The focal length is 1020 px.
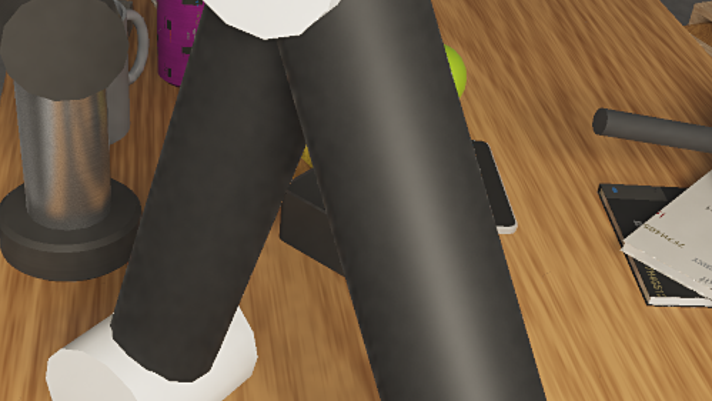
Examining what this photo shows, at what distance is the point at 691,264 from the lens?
0.84 metres

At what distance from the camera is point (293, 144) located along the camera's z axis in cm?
42.8

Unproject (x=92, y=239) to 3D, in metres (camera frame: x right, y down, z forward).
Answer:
(-0.192, 0.028, 0.774)

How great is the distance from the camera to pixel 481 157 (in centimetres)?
97.4

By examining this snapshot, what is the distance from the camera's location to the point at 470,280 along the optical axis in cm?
34.2

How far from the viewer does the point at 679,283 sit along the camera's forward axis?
0.84m

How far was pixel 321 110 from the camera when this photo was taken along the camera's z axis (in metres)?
0.35

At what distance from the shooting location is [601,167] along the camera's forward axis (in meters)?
1.00

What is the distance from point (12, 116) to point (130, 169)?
13.5cm

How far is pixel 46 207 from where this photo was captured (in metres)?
0.77

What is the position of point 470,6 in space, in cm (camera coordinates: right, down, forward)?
(14.4, -24.5, 128.4)

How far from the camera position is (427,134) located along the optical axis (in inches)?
13.56

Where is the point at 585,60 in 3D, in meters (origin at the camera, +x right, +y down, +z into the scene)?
(0.272, -0.166, 1.193)
